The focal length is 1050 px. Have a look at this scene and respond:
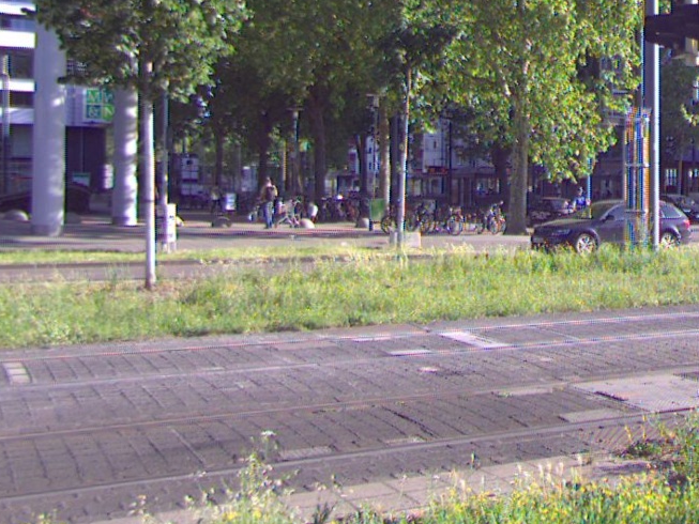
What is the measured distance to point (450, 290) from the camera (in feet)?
50.4

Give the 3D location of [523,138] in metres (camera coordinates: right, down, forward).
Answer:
(6.21, -4.24, 37.69)

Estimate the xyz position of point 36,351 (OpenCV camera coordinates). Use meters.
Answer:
(-2.81, 0.78, 11.05)

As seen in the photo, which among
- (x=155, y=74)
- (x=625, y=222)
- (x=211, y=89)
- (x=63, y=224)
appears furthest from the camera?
(x=211, y=89)

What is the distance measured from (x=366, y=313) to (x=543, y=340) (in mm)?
2961

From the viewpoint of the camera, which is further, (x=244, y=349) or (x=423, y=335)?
(x=423, y=335)

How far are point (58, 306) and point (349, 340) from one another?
152 inches

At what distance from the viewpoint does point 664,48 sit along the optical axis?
5.87m

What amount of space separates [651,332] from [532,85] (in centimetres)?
2549

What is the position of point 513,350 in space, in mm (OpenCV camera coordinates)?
(1600, 838, 10361)

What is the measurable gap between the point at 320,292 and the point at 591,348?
5.16 metres

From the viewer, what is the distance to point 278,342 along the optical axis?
11.3 meters

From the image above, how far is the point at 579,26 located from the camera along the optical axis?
3262 centimetres

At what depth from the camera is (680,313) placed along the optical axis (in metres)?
12.6

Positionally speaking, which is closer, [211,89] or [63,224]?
[63,224]

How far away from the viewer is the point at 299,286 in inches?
598

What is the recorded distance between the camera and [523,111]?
126 feet

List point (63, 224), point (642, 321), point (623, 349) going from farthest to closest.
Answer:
point (63, 224) > point (642, 321) > point (623, 349)

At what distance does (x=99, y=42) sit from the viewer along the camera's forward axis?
1591 centimetres

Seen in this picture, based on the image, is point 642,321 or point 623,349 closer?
point 623,349

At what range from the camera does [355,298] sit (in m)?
14.7

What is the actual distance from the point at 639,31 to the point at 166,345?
6.59m

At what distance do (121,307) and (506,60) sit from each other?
27.3 m
